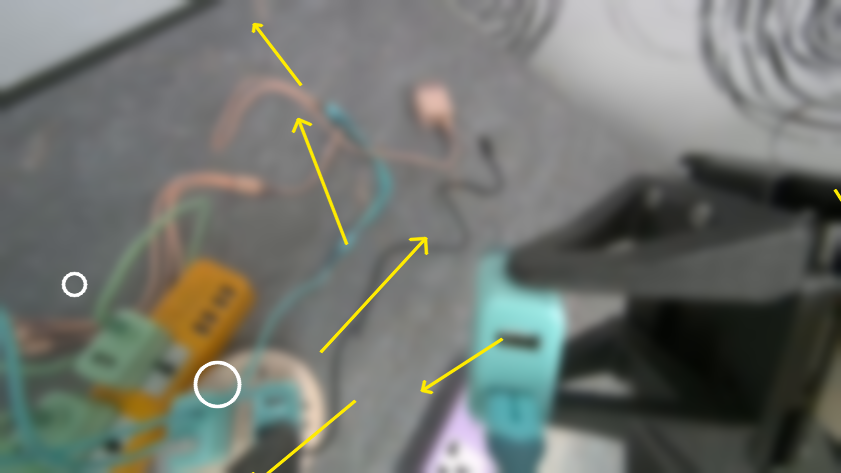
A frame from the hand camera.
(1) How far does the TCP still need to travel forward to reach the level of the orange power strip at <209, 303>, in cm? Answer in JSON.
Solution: {"estimate_cm": 18.2}
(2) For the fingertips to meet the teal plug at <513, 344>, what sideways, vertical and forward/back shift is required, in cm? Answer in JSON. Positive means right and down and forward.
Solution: {"right_cm": 1.5, "down_cm": -1.1, "forward_cm": 2.1}
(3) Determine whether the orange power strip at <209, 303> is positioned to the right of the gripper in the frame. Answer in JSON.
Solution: {"estimate": false}
